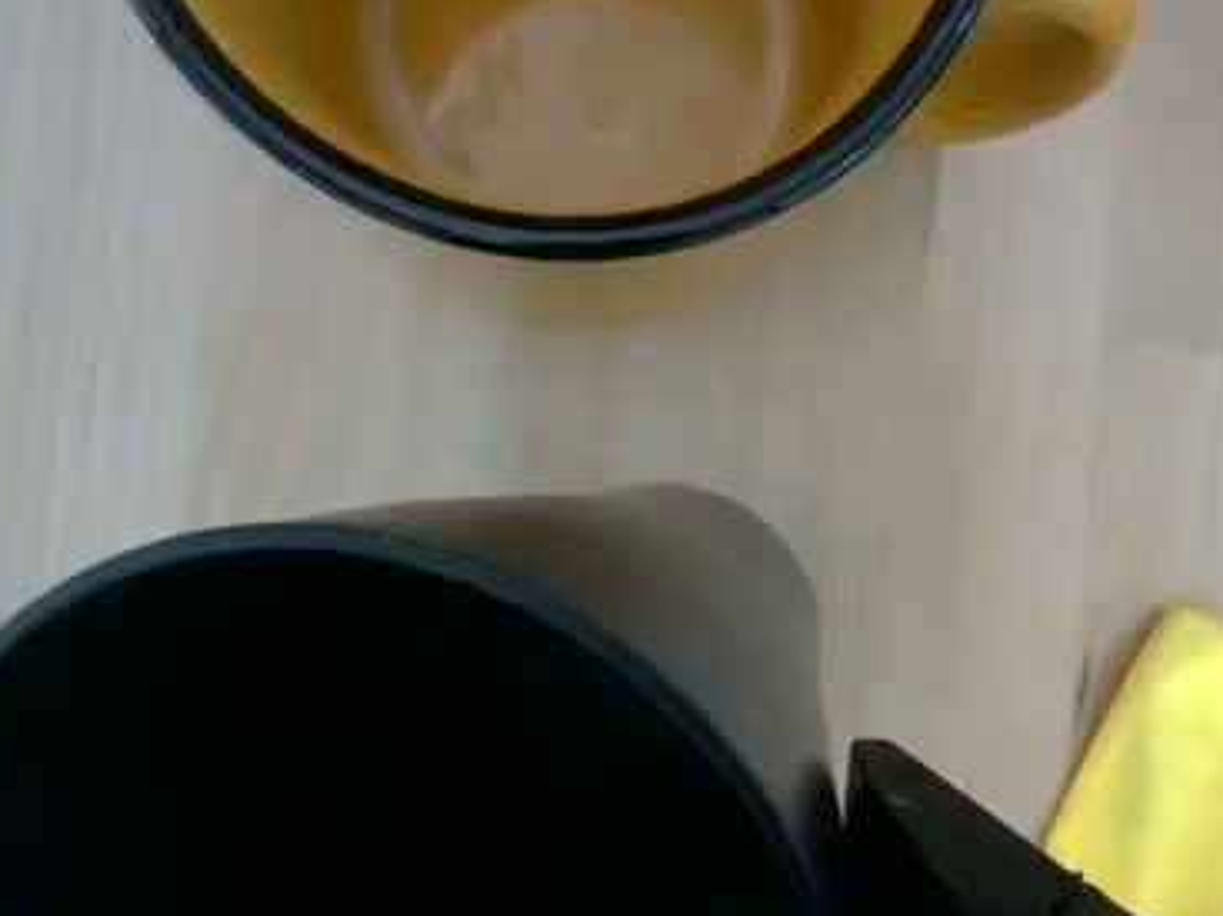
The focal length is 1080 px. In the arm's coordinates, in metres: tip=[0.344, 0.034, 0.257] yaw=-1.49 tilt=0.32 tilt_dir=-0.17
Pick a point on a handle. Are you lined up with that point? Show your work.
Handle: pixel (1038, 58)
Spot straight below the gripper: (691, 628)
Gap right in the picture ≈ 0.052 m
Gap up in the picture ≈ 0.110 m
Picture right, in the arm's axes = (cos(yaw), sin(yaw)) = (cos(-1.49), sin(-1.49)) = (0.081, -0.997)
Picture up, in the arm's axes = (-sin(yaw), cos(yaw)) = (0.997, 0.081)
Move = gap right · picture right + gap up · picture up = 0.052 · (0.081, -0.997) + 0.110 · (0.997, 0.081) = (0.114, -0.043) m
New position = tip + move = (0.344, 0.034) + (0.114, -0.043) = (0.458, -0.009) m
Distance to move = √(0.114² + (-0.043)²) = 0.122 m
Lined up (within 0.02 m)? 0.122 ≥ 0.02, so no
